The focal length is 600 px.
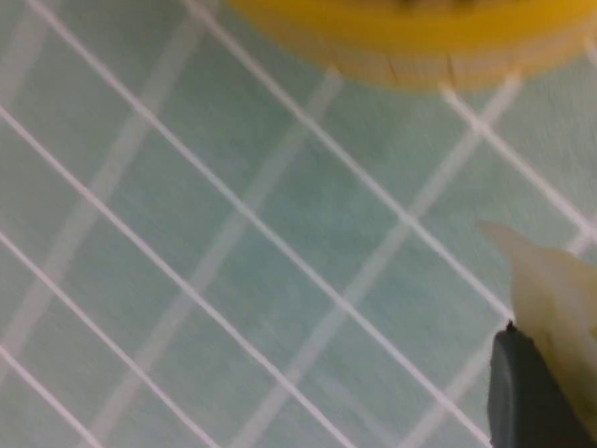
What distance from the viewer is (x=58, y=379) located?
0.259 m

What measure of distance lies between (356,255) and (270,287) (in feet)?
0.119

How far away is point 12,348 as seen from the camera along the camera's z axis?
0.859 ft

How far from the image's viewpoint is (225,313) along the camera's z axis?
0.789 feet

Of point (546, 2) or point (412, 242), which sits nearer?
point (546, 2)

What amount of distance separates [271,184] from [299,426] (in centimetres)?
9.7

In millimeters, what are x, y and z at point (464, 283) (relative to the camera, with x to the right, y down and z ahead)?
(61, 22, 217)

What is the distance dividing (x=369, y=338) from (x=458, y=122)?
8.7cm

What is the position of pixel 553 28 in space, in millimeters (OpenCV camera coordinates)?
(72, -55, 167)

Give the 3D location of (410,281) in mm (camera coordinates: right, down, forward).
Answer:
(42, 21, 221)

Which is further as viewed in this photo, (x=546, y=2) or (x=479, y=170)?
(x=479, y=170)

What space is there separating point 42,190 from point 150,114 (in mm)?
56

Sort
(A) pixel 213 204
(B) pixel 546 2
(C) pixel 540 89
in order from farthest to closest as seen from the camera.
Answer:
(A) pixel 213 204 > (C) pixel 540 89 > (B) pixel 546 2

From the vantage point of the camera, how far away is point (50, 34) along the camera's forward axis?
23.5 cm

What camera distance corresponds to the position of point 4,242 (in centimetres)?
25.5

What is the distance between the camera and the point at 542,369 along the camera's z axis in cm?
9.7

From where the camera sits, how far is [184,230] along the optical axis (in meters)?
0.238

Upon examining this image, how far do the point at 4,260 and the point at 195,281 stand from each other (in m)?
0.082

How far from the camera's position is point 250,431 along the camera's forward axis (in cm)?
24.6

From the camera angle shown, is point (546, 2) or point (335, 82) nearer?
point (546, 2)

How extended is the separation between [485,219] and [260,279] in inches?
3.45

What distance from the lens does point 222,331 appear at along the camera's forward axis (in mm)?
242

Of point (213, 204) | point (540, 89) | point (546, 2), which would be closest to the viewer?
point (546, 2)
